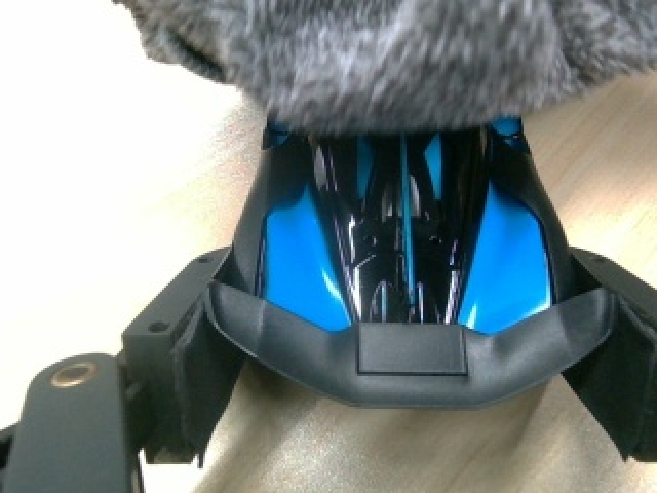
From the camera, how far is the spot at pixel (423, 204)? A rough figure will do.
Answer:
8 centimeters
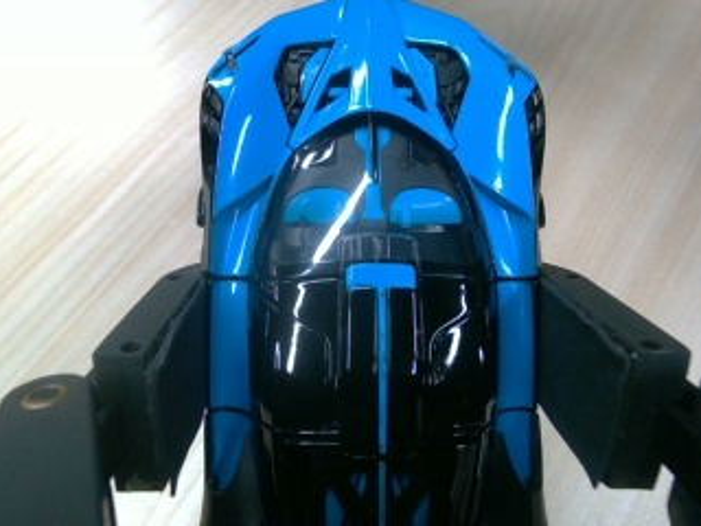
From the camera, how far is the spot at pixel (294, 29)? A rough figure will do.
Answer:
9 centimeters
